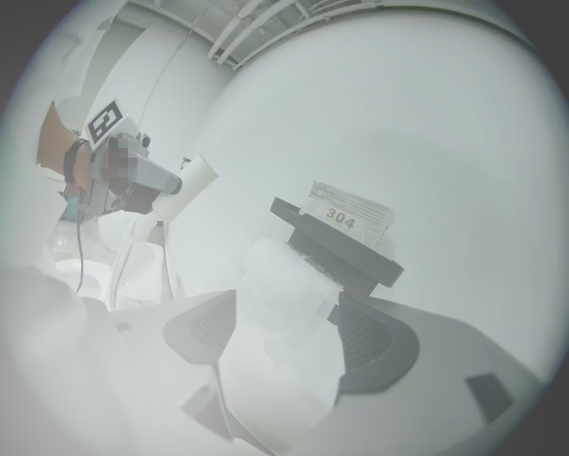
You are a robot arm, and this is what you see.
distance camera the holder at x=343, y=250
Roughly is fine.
approximately 0.11 m
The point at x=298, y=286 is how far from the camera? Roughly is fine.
approximately 0.13 m
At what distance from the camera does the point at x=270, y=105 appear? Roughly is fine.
approximately 0.41 m
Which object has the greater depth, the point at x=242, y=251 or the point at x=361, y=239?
the point at x=242, y=251
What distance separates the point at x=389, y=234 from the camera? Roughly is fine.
approximately 0.16 m
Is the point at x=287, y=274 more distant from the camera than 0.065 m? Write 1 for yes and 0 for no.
1
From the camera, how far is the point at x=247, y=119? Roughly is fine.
approximately 0.50 m
